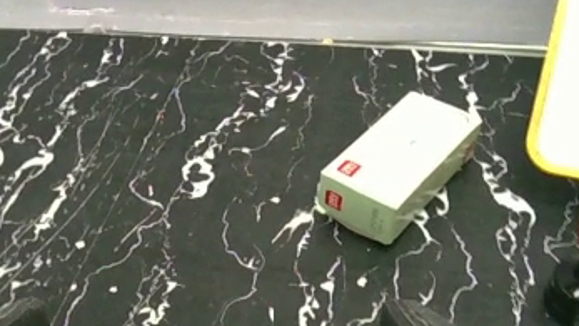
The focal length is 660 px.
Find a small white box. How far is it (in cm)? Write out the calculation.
Pixel: (401, 163)
Endpoints: (364, 132), (432, 194)
Apparent size = √((432 - 364)² + (194 - 132)²) = 92 px
Physical size ≈ 6.0 cm
Depth = focal length · physical size / apparent size = 660 · 6.0 / 92 = 43.0 cm
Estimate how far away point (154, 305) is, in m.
0.404
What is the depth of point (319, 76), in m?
0.549
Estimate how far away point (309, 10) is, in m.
0.594
